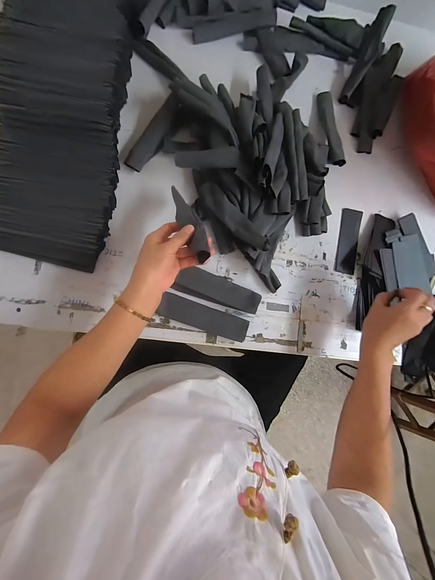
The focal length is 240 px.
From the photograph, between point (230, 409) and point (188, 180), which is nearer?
point (230, 409)

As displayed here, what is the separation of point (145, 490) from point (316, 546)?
0.158m

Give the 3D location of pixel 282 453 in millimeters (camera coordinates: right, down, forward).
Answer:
(333, 840, 1246)

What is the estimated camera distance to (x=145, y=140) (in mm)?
489

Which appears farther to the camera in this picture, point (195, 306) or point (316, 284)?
point (316, 284)

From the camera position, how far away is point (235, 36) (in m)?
0.559

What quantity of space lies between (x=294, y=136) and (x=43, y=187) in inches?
19.72

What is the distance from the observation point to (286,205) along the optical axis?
474mm

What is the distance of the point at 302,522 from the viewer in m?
0.222

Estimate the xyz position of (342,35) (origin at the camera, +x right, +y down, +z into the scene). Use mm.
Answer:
(281, -574, 545)

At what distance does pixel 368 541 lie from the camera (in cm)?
23.3

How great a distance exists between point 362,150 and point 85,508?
76.8 centimetres

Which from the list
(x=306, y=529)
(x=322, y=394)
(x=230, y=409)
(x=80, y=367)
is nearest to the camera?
(x=306, y=529)

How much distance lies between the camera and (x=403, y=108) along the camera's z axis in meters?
0.557

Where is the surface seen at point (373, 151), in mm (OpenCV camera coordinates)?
(366, -324, 565)

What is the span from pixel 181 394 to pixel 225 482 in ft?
0.497

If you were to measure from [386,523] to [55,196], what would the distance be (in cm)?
73.0

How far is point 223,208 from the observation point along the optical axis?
47.0 cm

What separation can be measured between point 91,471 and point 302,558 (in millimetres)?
191

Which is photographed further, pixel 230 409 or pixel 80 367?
pixel 230 409

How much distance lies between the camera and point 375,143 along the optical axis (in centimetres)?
56.1

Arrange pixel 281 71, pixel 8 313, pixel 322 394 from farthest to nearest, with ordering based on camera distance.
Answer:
pixel 322 394
pixel 281 71
pixel 8 313

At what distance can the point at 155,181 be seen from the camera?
0.513 m
